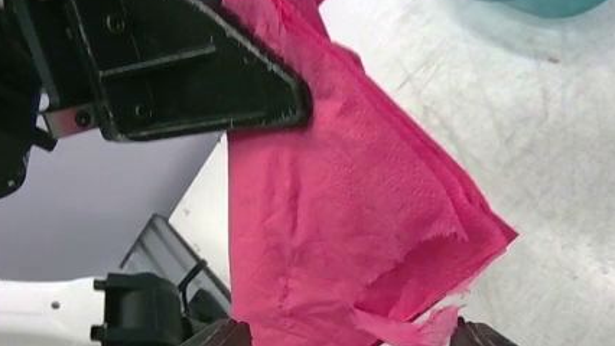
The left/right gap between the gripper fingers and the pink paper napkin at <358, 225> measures 0.5 cm to the right.
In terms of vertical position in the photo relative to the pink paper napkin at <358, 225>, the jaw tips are further down.
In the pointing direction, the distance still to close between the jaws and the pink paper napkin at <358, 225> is 3.0 cm.
